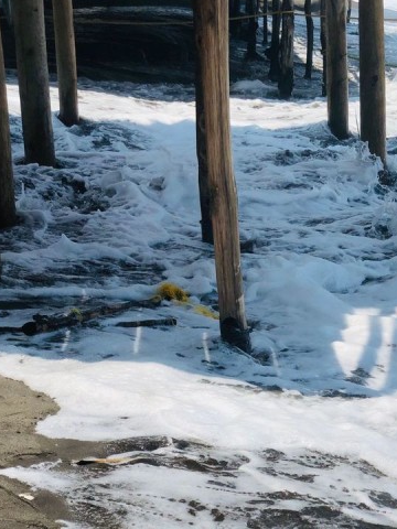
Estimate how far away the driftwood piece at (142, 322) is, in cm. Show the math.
Edges: (115, 326), (177, 321)
Real size ≈ 34.4 cm
Size in pixels = √((177 - 115)² + (326 - 321)²) = 62 px
Focal length ≈ 1050 px
Distance = focal length × real size / size in pixels = 1050 × 34.4 / 62 = 582.6 cm
